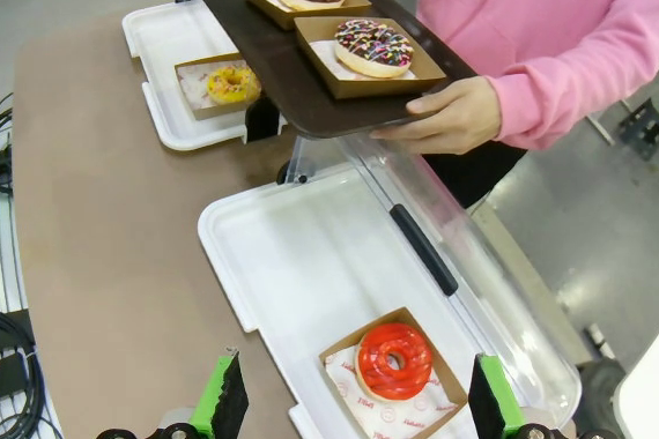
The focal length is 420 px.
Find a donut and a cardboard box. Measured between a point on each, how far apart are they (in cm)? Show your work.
Donut: pixel (385, 381), depth ≈ 45.3 cm
Cardboard box: pixel (457, 395), depth ≈ 47.5 cm
Difference across the image ≈ 9.4 cm
Depth difference = 47.5 - 45.3 = 2.2 cm
Total distance = sqrt(difference across the image^2 + depth difference^2) = sqrt(9.4^2 + 2.2^2) = 9.7 cm
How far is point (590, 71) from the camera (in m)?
0.436
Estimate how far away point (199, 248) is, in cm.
51.8
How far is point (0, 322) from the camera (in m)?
0.501
